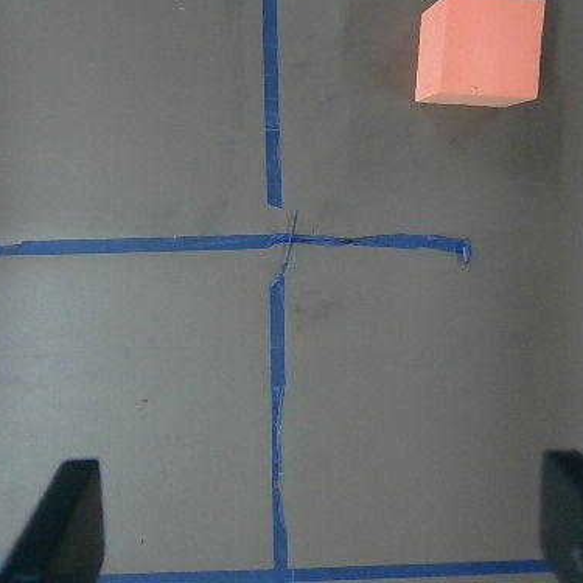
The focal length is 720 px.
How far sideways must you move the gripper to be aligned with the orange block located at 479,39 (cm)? Just about 11.5cm right.
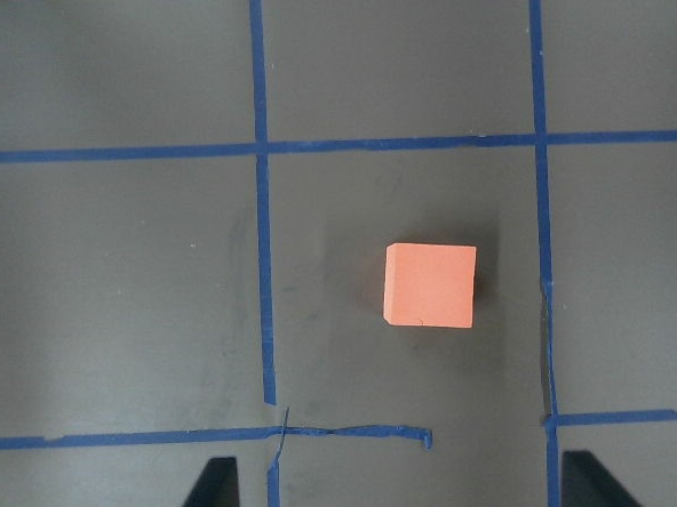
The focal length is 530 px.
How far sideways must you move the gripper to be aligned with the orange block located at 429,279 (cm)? Just about 3.9cm right.
